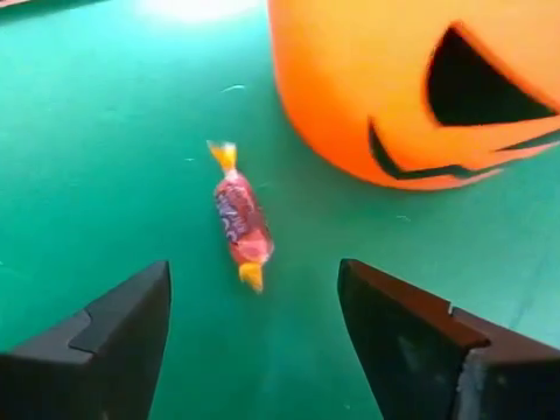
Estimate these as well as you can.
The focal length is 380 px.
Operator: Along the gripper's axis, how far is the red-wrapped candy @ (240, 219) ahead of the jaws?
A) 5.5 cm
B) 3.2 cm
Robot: B)
